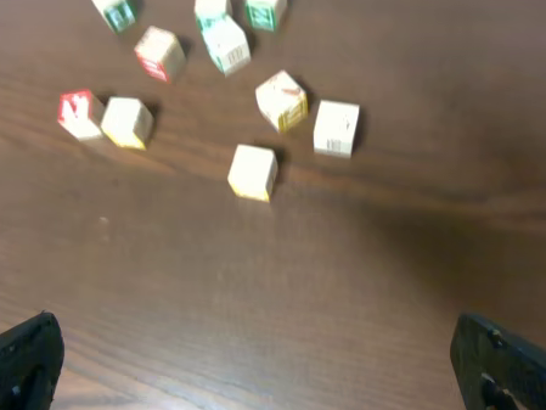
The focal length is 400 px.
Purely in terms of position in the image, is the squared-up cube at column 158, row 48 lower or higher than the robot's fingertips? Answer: higher
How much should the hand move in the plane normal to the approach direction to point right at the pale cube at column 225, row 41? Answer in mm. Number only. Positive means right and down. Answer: -24, -57
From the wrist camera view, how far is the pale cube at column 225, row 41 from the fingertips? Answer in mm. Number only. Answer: 307
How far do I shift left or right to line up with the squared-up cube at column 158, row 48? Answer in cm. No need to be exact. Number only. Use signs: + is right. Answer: -8
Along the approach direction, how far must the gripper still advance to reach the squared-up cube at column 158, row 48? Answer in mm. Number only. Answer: 309
